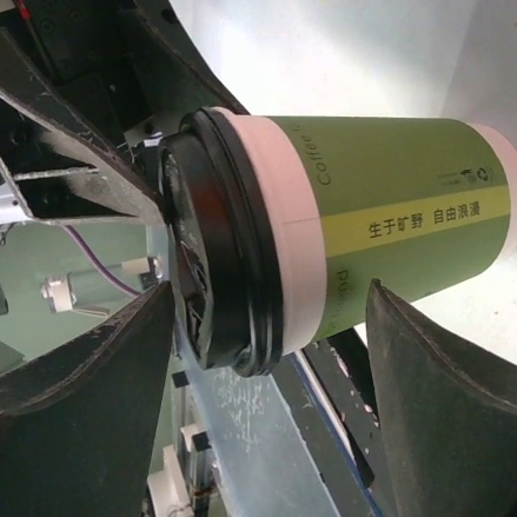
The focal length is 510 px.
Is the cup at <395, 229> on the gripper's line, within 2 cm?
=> no
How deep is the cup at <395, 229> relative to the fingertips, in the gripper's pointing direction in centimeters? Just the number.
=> 1.9
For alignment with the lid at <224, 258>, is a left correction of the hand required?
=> yes
